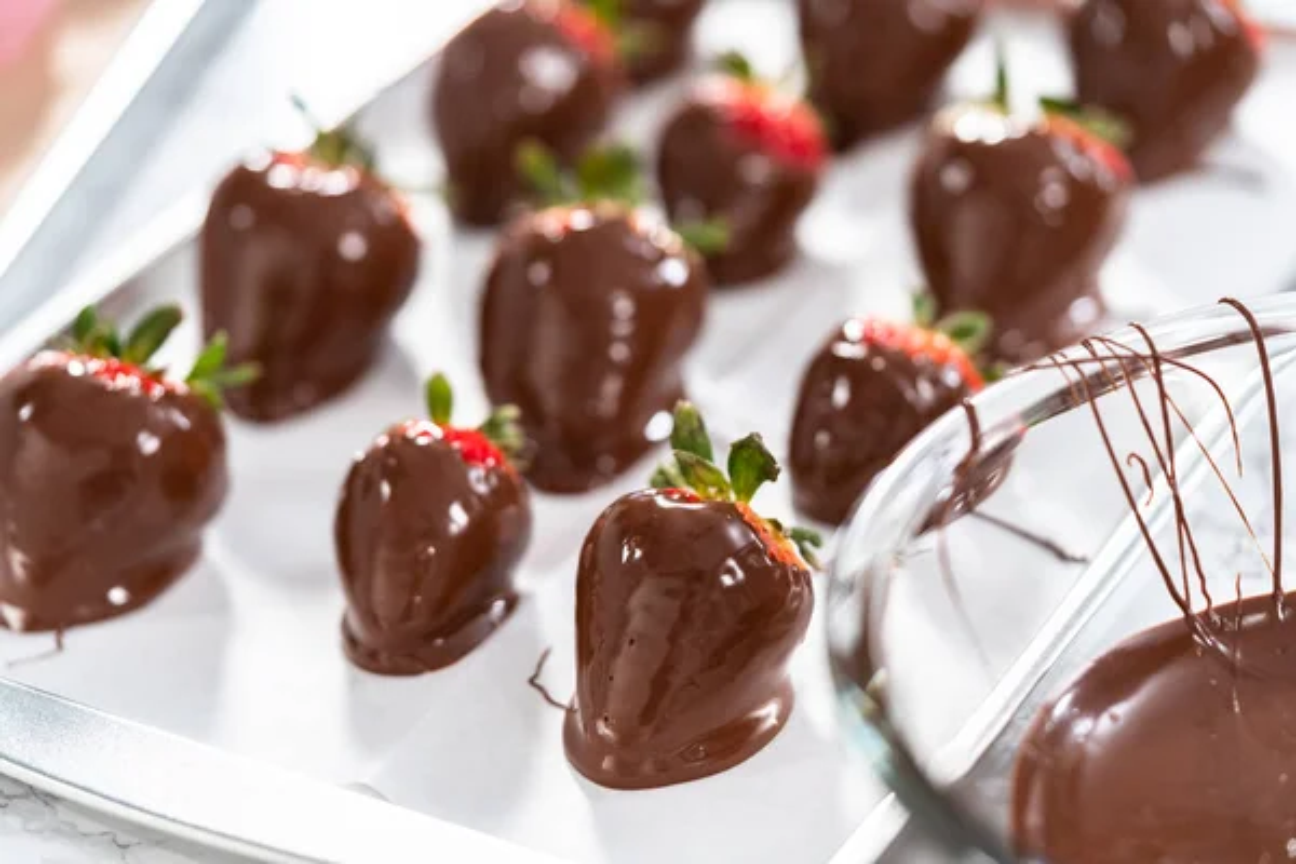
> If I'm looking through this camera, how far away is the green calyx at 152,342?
I'd say 50.4 cm.
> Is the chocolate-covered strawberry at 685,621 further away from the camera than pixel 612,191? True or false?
false
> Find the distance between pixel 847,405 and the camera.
The camera is 50.2 cm from pixel 847,405.
